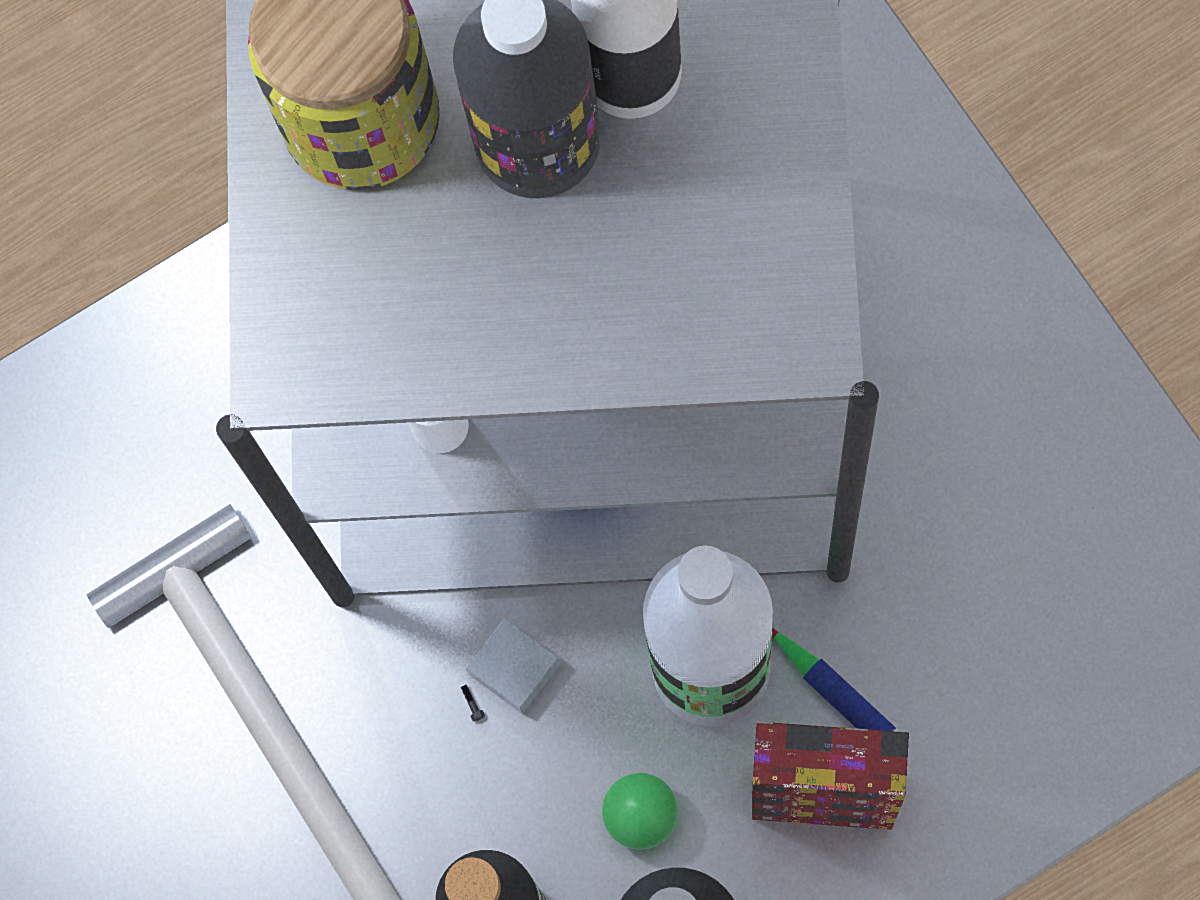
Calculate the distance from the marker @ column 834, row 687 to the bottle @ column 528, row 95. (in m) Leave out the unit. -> 0.60
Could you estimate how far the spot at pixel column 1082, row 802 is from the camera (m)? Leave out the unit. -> 1.86
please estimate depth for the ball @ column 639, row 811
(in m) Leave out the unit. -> 1.82
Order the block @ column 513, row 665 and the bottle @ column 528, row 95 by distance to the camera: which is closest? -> bottle
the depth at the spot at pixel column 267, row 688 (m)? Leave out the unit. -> 1.89
